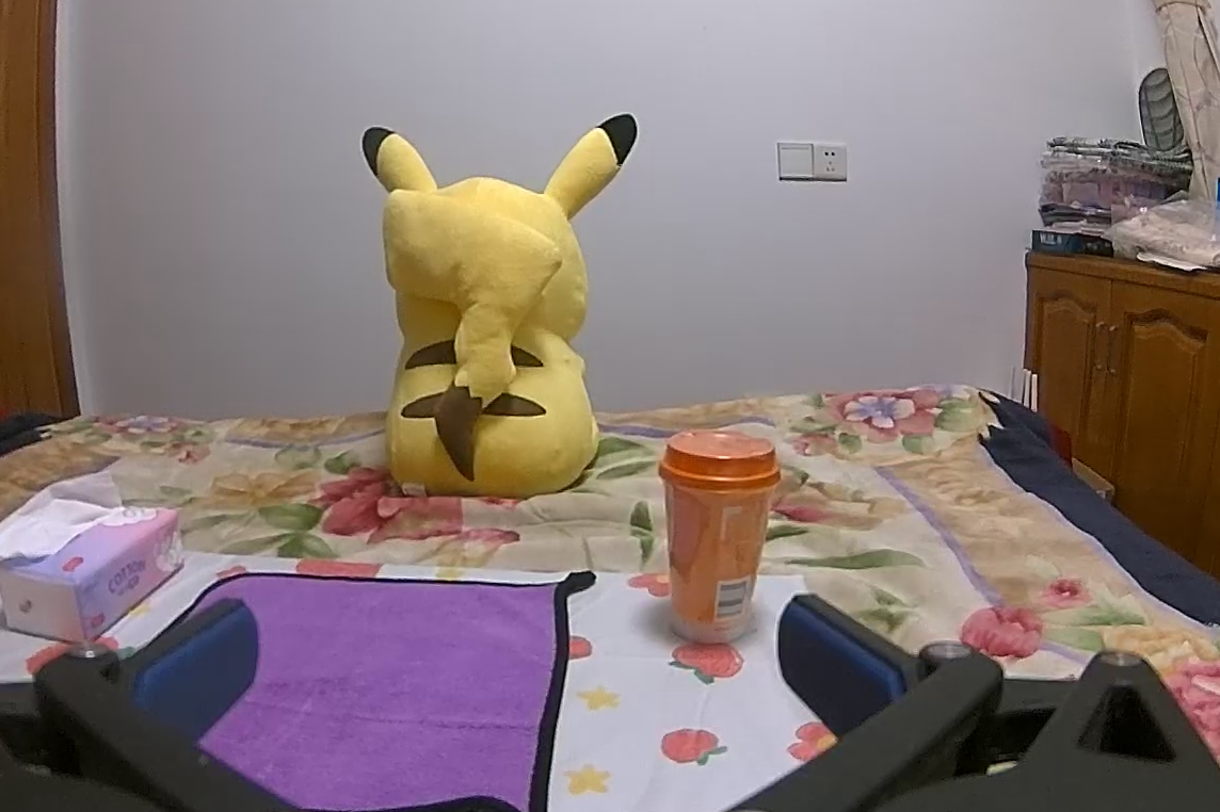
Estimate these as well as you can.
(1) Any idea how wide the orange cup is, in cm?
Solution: Somewhere near 6.6 cm.
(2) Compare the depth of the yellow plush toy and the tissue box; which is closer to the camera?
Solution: The tissue box, I think.
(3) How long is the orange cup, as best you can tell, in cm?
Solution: Probably 14.7 cm.
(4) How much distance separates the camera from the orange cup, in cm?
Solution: 49.4 cm or so.
